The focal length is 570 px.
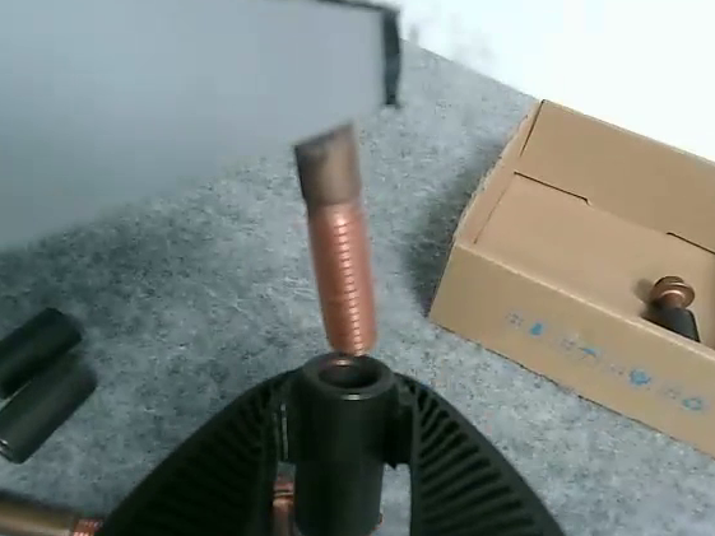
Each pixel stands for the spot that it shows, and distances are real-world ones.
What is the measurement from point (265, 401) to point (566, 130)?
27.8cm

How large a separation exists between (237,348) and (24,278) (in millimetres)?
96

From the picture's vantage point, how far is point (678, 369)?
21.4 centimetres

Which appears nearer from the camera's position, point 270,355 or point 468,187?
point 270,355

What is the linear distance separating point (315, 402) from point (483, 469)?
3.4 centimetres

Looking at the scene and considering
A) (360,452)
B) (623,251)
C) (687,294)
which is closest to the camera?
(360,452)

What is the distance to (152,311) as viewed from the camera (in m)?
0.244

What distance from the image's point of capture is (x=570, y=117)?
32.6cm

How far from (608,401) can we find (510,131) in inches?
8.64

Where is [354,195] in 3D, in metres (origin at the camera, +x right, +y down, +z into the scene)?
(0.000, -0.013, 0.103)

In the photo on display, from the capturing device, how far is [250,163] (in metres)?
0.325

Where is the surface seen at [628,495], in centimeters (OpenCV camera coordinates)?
(10.3, 8.6, 21.4)

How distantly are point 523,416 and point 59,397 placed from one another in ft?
0.575

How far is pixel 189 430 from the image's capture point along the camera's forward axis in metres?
0.210

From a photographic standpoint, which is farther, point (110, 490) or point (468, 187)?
point (468, 187)

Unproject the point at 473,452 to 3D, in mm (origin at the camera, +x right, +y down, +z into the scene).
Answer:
(20, 32, 100)

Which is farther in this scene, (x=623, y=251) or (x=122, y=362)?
(x=623, y=251)

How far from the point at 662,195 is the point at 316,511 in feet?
0.957

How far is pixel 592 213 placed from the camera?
13.43 inches

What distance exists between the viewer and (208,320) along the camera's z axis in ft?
0.803

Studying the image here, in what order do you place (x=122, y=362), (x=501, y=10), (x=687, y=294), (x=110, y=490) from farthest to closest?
1. (x=501, y=10)
2. (x=687, y=294)
3. (x=122, y=362)
4. (x=110, y=490)

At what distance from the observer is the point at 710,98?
373mm

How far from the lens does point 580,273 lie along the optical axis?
30.1 cm
